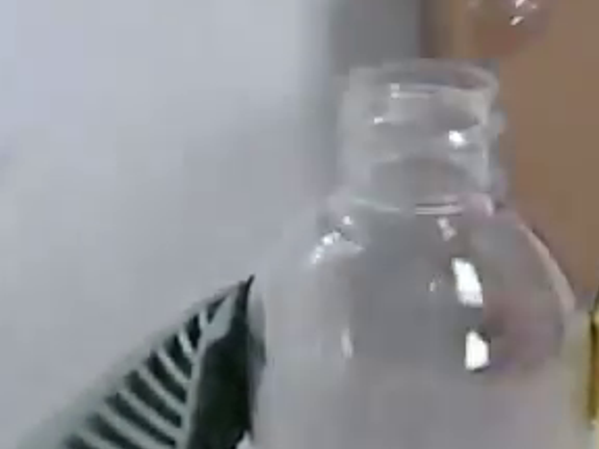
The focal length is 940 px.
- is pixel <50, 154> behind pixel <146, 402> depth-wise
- yes
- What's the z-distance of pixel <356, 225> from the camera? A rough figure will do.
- Roughly 110 millimeters from the viewpoint.
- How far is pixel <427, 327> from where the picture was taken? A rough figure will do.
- Its depth is about 103 millimeters.
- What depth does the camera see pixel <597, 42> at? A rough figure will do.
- Roughly 301 millimeters.
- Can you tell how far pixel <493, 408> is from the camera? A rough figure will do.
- That's 102 millimeters.
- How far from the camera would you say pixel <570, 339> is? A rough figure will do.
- Pixel <570, 339> sits about 106 millimeters away.
